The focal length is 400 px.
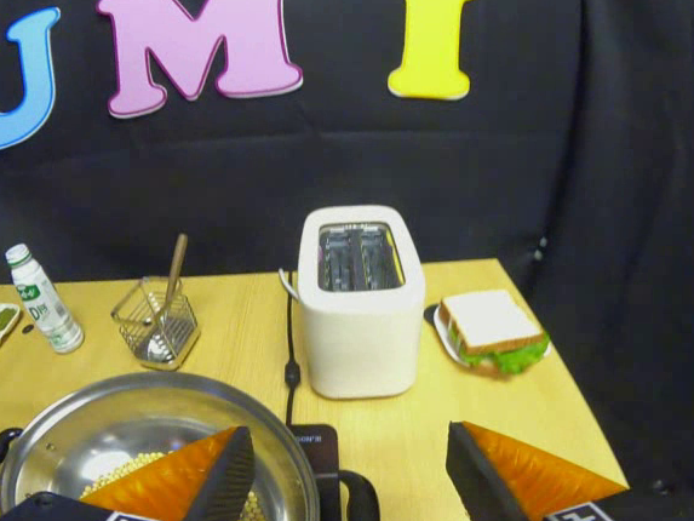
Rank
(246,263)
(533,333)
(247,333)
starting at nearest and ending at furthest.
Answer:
(533,333) < (247,333) < (246,263)

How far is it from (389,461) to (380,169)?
1.892ft

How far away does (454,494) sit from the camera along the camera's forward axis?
0.298 metres

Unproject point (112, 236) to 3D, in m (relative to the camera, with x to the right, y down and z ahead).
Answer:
(-0.513, -0.060, 0.744)

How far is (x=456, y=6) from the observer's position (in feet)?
1.834

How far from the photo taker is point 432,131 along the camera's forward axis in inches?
27.42

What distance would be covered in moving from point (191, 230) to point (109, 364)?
1.202 ft

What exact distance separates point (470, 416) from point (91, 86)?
87.1 centimetres

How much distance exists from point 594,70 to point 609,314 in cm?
59.1

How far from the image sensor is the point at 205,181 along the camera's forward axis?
70.6 cm

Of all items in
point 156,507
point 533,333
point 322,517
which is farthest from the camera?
point 533,333

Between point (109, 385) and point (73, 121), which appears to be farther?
point (73, 121)

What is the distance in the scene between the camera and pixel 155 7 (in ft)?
1.653

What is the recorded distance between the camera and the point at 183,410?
0.969 ft

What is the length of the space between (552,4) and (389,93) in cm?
43.9

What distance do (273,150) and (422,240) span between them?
0.375 meters

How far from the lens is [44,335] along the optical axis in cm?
47.0

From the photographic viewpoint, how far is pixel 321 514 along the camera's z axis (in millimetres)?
261

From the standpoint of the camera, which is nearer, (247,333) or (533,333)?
(533,333)

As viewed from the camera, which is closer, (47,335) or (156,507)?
(156,507)

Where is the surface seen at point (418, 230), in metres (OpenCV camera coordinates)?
(0.151, -0.071, 0.816)

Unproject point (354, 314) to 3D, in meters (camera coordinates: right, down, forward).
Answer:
(0.006, 0.054, 0.340)

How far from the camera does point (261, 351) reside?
1.670 feet
